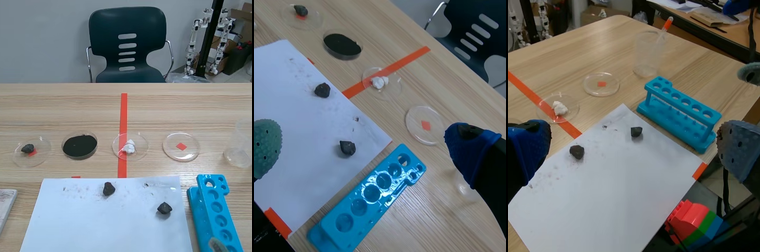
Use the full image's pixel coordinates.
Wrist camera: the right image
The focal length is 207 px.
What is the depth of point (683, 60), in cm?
62.2
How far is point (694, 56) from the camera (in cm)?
64.0
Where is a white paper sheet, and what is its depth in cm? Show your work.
Position in the image: (619, 184)
Endpoints: (551, 156), (654, 234)
Size in the image = sqrt((654 - 551)^2 + (234 - 156)^2) = 129 px
Actual size ≈ 21.1 cm
Depth = focal length * actual size / size in the image = 207 * 21.1 / 129 = 33.9 cm
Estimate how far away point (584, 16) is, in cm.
236.8
